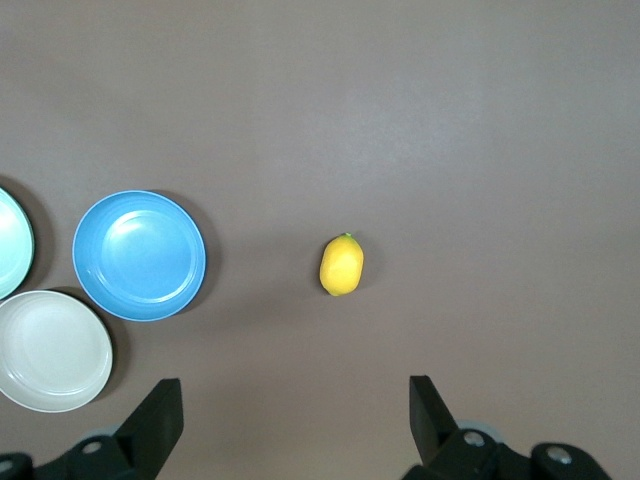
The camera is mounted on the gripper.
Input: Placing ten identical items end to end, which would make the longer row: ten of the lemon or the blue plate at (138, 245)? Return JSON.
Output: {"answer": "the blue plate"}
Input: To approach the blue plate at (138, 245), should a gripper at the image's centre head left or right in the picture? Return JSON.
Output: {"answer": "left"}
